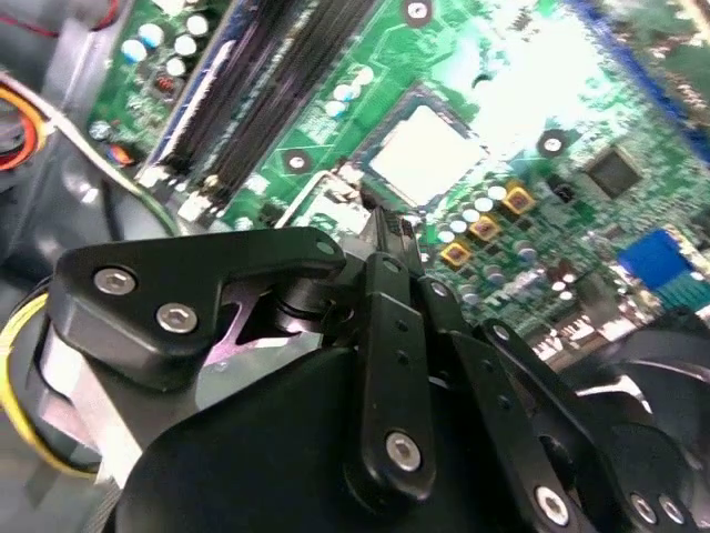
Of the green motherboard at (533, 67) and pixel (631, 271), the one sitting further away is pixel (631, 271).
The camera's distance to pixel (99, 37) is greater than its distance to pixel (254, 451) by 112 millimeters.
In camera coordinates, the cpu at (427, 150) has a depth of 177 millimeters.
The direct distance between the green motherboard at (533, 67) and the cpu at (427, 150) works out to 48 millimeters.
